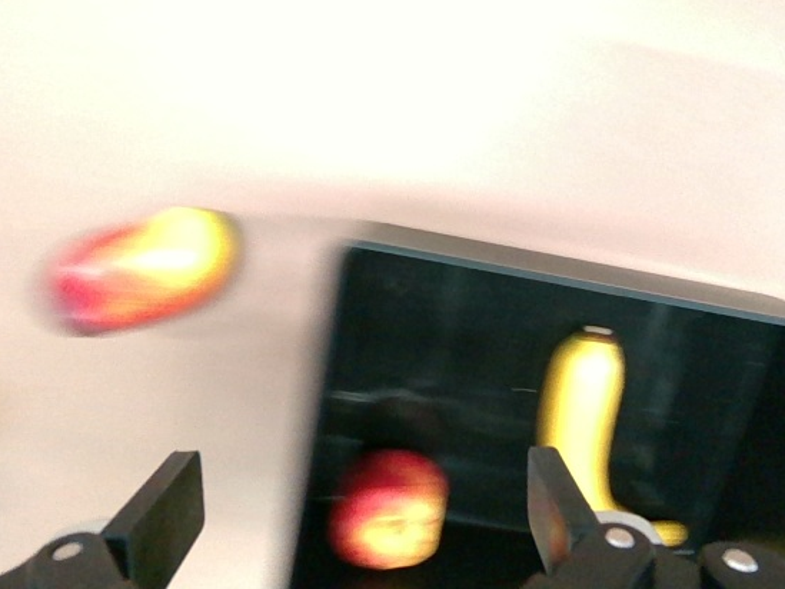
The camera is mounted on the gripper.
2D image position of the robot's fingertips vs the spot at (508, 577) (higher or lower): Higher
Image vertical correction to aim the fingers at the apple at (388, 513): Down
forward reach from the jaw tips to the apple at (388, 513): 194 mm
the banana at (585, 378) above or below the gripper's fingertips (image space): Above
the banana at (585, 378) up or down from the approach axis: Down
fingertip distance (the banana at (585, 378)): 256 mm
